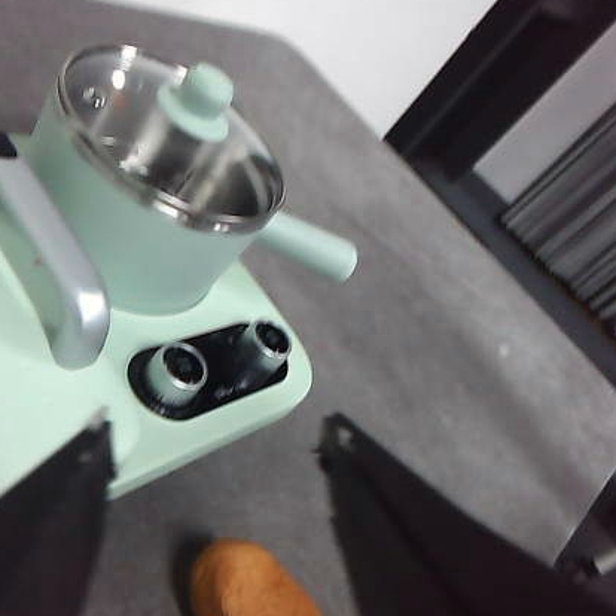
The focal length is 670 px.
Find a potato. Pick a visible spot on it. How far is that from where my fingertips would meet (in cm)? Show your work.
Where the fingertips would meet: pixel (225, 438), depth ≈ 12.3 cm
Potato: pixel (252, 589), depth ≈ 35.9 cm
Ahead = object depth - fingertip depth = 35.9 - 12.3 = 23.6 cm
Right of the fingertips ≈ 1.6 cm
Down from the fingertips ≈ 13.7 cm
Distance = √(ahead² + right² + down²) = √(23.6² + 1.6² + 13.7²) = 27.3 cm
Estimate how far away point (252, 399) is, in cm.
43.0
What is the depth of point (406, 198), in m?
0.933
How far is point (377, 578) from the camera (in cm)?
9.4
